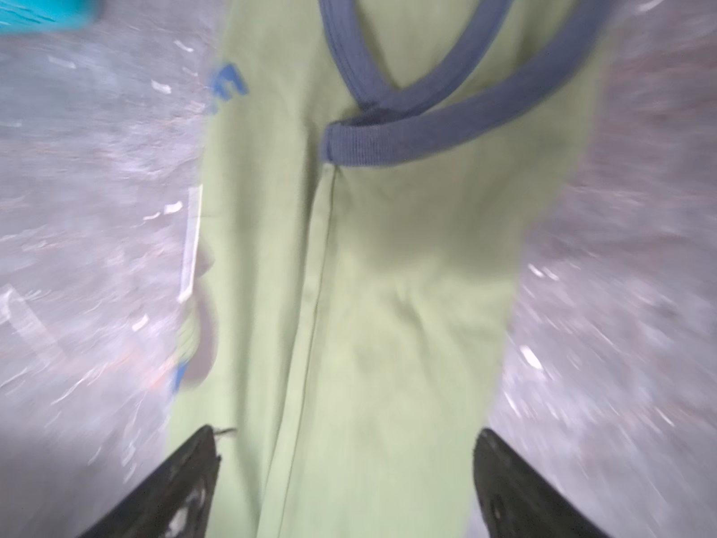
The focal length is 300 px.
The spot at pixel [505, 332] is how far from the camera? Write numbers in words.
Eighteen centimetres

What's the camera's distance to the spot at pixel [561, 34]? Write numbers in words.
Sixteen centimetres

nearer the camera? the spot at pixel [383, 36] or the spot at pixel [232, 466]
The spot at pixel [383, 36]

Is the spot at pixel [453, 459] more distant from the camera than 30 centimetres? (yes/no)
No

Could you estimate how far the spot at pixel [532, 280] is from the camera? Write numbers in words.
Seventeen centimetres

